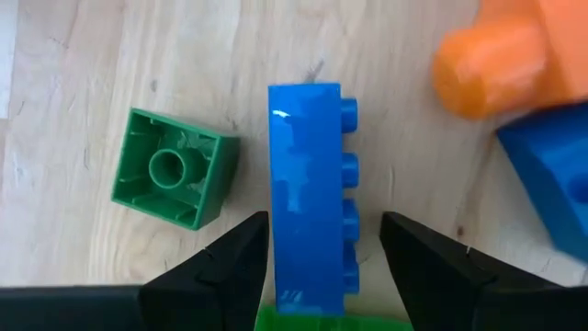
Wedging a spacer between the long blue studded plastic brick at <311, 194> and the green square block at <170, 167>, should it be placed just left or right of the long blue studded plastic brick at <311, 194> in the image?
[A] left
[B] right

A

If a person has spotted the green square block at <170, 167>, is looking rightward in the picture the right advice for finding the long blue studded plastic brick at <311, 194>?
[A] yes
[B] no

A

